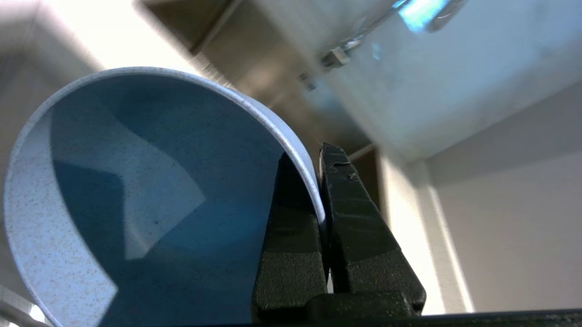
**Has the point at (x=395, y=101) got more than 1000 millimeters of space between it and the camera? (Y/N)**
N

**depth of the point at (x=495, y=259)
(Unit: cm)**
about 50.7 centimeters

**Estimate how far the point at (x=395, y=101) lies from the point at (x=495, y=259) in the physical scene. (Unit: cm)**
about 49.5 centimeters

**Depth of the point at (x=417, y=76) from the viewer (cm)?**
about 82.0 centimeters

